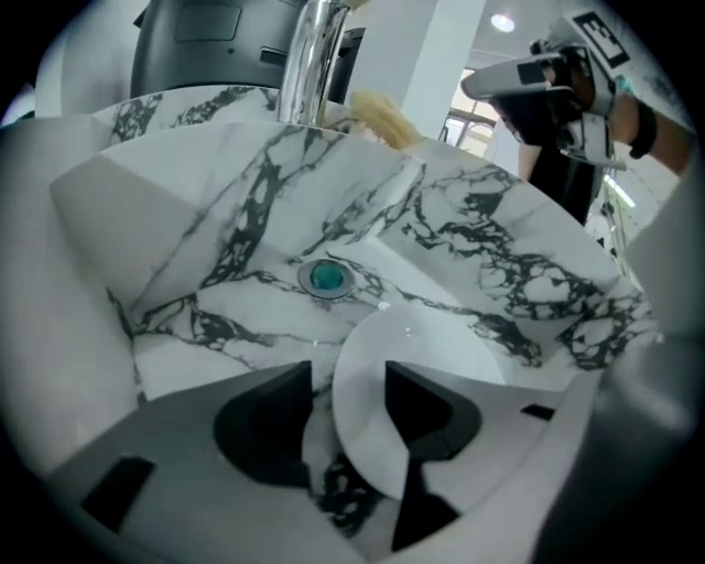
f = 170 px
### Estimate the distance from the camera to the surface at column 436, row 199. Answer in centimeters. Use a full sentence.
The depth of the surface at column 436, row 199 is 22.6 cm.

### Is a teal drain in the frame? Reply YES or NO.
YES

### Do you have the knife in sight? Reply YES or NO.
NO

